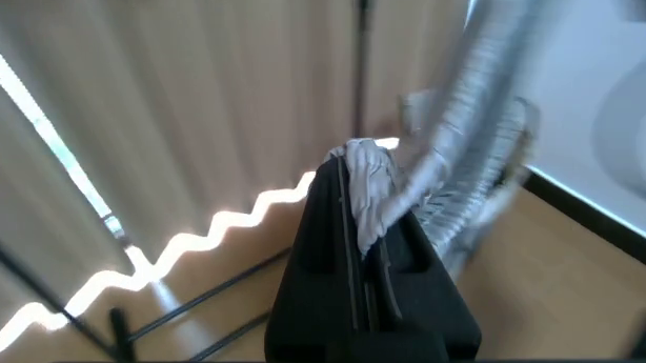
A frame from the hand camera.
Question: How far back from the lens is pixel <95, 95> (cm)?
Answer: about 79.8 cm

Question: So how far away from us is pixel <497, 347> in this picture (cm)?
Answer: about 95.7 cm

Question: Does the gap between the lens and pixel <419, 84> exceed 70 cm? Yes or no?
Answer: yes

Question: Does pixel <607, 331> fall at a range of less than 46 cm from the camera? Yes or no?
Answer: no

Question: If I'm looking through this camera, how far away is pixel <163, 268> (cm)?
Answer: about 115.1 cm

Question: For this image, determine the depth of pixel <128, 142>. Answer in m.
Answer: about 0.899 m

